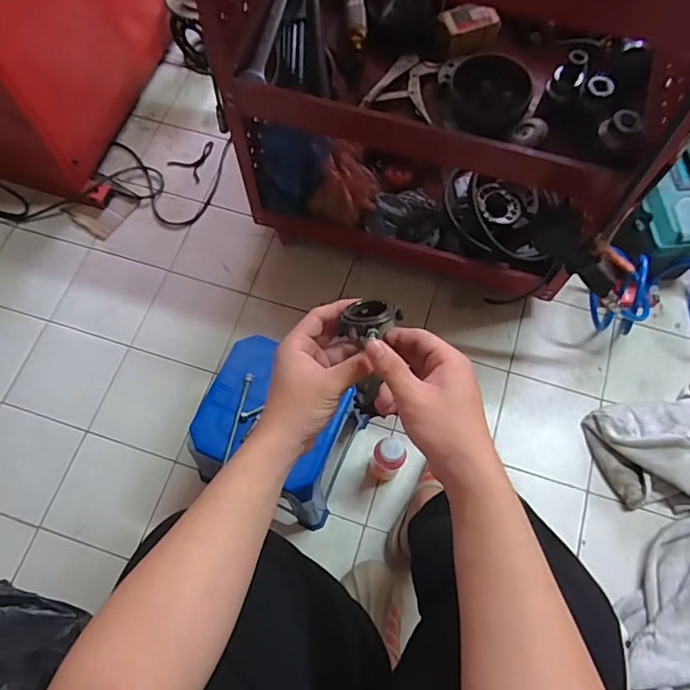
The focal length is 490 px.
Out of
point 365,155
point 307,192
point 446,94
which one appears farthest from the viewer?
point 365,155

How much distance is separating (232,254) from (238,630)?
0.928 metres

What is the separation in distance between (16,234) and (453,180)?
1.061m

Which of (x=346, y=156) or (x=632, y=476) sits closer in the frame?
(x=632, y=476)

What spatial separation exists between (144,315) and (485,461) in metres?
0.953

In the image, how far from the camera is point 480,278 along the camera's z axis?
112.9 centimetres

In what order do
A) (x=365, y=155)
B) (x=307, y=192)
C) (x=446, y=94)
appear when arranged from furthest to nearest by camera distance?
(x=365, y=155)
(x=307, y=192)
(x=446, y=94)

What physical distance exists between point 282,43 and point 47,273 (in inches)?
29.45

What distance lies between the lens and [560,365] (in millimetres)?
1096

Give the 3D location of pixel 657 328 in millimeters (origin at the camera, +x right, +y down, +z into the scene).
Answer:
(720, -33, 1151)

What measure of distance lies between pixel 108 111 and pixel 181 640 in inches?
56.21

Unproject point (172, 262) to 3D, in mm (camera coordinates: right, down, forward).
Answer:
(-413, -194, 1183)

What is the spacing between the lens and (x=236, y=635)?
0.395 meters

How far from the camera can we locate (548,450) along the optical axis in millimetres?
1007

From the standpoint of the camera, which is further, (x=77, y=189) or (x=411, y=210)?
(x=77, y=189)

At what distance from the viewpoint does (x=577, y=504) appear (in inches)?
38.26

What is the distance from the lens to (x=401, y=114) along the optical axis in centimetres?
86.8

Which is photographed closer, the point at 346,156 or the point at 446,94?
the point at 446,94

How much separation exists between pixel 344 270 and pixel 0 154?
2.877ft

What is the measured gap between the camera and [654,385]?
1.075 m

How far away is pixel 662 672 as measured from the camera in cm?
80.9

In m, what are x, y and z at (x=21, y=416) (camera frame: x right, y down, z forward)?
(-0.692, 0.154, 1.021)

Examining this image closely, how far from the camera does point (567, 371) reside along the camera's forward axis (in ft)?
3.578
